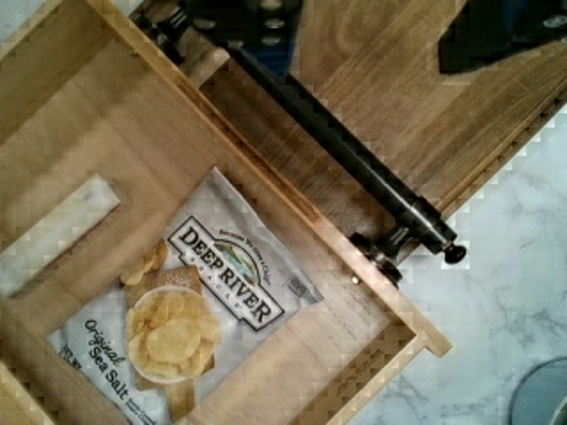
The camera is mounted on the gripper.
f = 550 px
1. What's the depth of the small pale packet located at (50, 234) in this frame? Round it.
Approx. 41 centimeters
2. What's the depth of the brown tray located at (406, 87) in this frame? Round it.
Approx. 46 centimeters
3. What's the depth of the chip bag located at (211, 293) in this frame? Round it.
Approx. 40 centimeters
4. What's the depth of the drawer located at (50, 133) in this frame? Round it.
Approx. 45 centimeters
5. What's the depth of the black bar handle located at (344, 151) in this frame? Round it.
Approx. 39 centimeters
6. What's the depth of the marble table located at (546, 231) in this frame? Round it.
Approx. 46 centimeters
